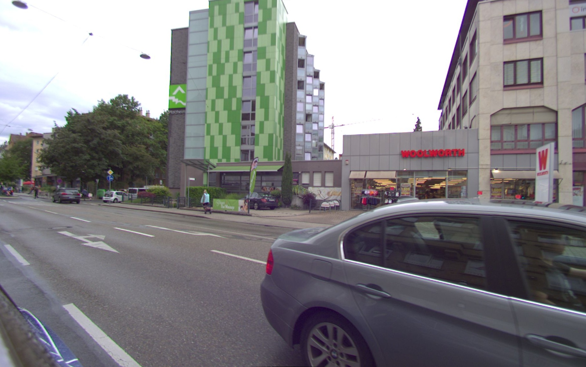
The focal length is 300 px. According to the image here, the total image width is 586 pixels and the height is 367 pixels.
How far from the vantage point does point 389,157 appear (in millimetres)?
22244

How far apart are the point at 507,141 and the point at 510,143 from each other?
0.72 feet

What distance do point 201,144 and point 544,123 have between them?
30.0 m

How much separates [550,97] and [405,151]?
8842 millimetres

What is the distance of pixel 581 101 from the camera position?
18.3 metres

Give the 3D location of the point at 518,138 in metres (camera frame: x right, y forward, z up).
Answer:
(14.73, 19.49, 2.73)

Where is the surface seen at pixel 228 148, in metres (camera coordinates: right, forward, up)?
(-6.57, 33.22, 3.60)

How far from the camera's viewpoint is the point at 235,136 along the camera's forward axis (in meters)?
33.0

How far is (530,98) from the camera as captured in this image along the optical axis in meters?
19.2

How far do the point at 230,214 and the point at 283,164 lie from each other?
343 inches

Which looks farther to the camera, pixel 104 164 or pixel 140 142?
pixel 140 142

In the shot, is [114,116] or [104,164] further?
[114,116]

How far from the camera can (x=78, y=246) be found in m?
7.73

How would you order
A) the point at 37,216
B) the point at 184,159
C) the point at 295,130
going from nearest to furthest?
1. the point at 37,216
2. the point at 184,159
3. the point at 295,130

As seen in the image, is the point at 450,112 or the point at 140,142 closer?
the point at 450,112

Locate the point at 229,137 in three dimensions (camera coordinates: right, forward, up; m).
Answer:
(-6.37, 33.20, 4.79)

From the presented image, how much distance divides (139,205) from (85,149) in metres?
23.3

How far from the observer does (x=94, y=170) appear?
158 ft

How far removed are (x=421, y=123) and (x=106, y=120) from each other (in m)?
61.0

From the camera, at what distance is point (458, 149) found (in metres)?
20.5

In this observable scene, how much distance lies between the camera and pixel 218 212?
2261 cm

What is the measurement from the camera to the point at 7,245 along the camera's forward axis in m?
7.86

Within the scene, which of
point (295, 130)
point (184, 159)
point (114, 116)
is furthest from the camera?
point (114, 116)
